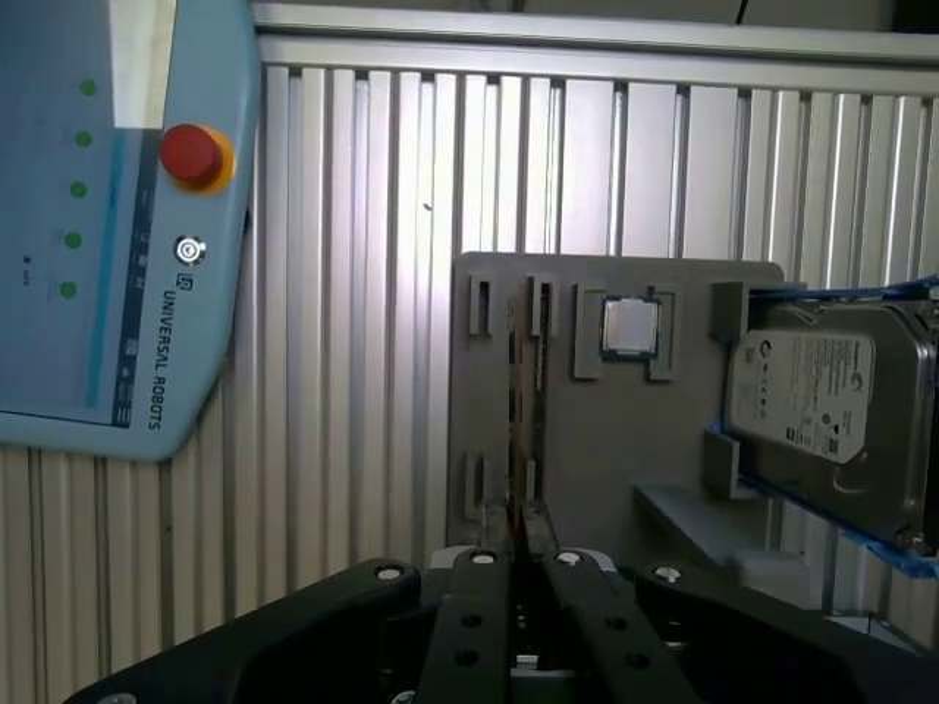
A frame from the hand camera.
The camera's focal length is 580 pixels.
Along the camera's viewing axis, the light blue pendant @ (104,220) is 31.9 centimetres out.
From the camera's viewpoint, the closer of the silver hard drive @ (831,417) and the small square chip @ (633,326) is the silver hard drive.
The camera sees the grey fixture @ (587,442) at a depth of 36.1 centimetres.
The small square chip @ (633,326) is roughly 3.2 centimetres across.
